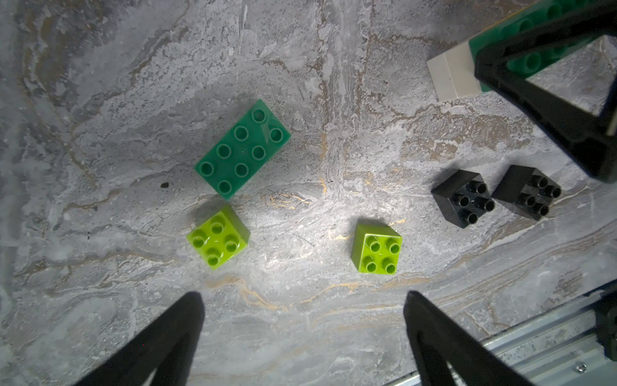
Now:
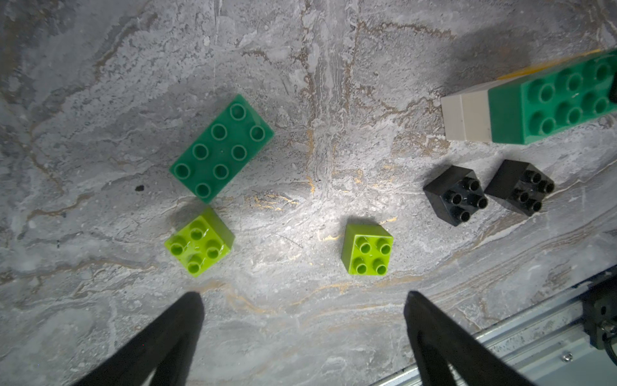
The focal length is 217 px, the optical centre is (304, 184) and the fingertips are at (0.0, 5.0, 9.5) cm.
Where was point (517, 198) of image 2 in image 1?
[524, 202]
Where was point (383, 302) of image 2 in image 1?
[391, 303]
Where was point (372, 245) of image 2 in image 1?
[382, 245]
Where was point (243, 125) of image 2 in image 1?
[263, 128]
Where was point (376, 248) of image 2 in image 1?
[386, 247]
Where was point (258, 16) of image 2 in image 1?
[278, 29]
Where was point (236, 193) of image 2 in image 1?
[253, 192]
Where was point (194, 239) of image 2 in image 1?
[215, 233]
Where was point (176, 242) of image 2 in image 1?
[198, 236]
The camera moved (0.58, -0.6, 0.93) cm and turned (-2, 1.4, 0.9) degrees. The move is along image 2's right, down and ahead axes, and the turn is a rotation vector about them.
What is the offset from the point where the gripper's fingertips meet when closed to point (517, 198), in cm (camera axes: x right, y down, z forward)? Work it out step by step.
Match in image 1: (524, 202)
Lens distortion: small
Corrected for the turn = (524, 202) rotated by (2, -1.4, -0.9) degrees = (513, 191)
Shift in y = 191 - 198 = -7 px, too small to triangulate
Depth by eye ≈ 17.0 cm
Right of the camera = (x - centre x) * depth / focal length = (517 - 304) * 17.0 / 217 = 16.7 cm
Down from the camera = (y - centre y) * depth / focal length = (198 - 184) * 17.0 / 217 = 1.1 cm
From the fingertips = (right, down, depth) - fingertips = (16.7, 1.1, 17.0) - (0.0, 5.0, 9.5) = (16.7, -3.9, 7.5) cm
Would closing now pinch that exact spot? no
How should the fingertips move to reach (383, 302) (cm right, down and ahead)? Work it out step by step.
Match in image 1: (391, 303)
Lens distortion: small
Corrected for the turn = (391, 303) rotated by (2, -1.4, -0.9) degrees = (385, 291)
Shift in y = 291 - 302 = -11 px
Pixels from centre = 291 - 184 = 107 px
Depth = (focal length * move down - pixels from centre * move ahead) / shift = (217 * (-0.6) - 107 * 0.93) / (-11) = (-130.2 - 99.51) / (-11) = -229.71 / (-11) = 20.9 cm
Right of the camera ≈ 7.6 cm
Down from the camera ≈ 10.8 cm
From the fingertips = (right, down, depth) - fingertips = (7.6, 10.8, 20.9) - (0.0, 5.0, 9.5) = (7.6, 5.8, 11.4) cm
Would closing now pinch that exact spot? no
